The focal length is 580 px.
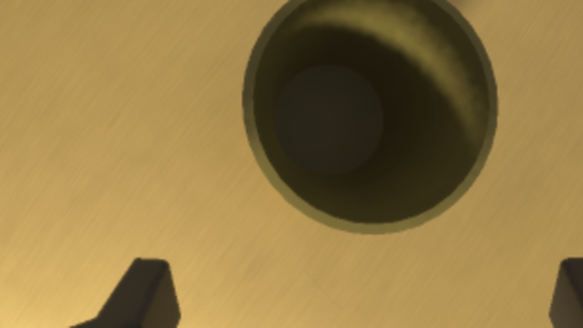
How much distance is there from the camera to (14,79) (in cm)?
23.0

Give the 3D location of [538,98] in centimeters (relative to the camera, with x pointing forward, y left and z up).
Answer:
(25.4, -11.7, 3.1)

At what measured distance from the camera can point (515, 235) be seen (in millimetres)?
253

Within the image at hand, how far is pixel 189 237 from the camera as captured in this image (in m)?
0.239

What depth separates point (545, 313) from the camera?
0.838 ft

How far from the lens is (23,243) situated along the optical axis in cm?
23.1

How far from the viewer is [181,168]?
0.238m

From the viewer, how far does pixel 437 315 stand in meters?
0.250

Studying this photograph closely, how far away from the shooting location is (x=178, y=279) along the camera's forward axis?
23.8cm

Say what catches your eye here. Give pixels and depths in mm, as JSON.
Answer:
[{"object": "cup", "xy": [370, 103], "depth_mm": 241}]
